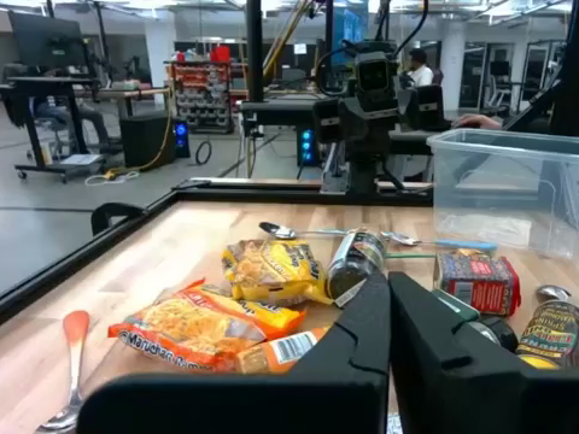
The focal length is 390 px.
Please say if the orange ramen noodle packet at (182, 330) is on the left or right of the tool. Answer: left
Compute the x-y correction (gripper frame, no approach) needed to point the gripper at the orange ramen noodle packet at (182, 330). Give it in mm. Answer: 151 millimeters left, 145 millimeters down
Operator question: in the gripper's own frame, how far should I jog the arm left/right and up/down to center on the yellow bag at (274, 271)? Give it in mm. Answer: 89 millimeters left, 135 millimeters down
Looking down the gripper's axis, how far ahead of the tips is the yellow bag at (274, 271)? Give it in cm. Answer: 27.1 centimeters
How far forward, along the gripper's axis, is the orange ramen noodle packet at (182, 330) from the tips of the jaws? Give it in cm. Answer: 18.0 centimeters
